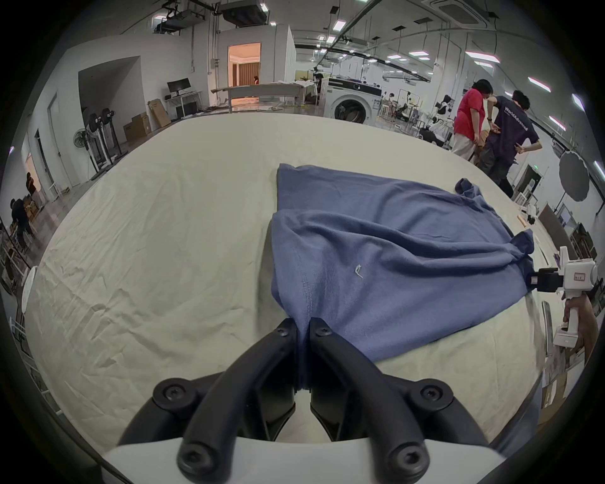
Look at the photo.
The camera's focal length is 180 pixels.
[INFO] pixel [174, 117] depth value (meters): 3.483
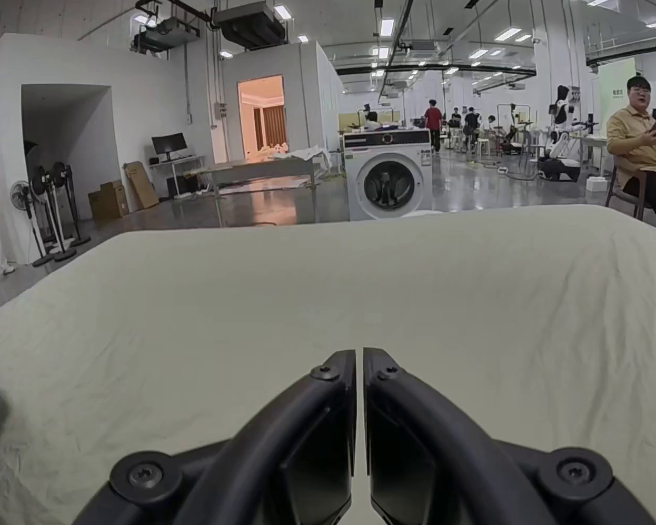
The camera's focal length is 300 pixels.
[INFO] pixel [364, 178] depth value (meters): 1.948
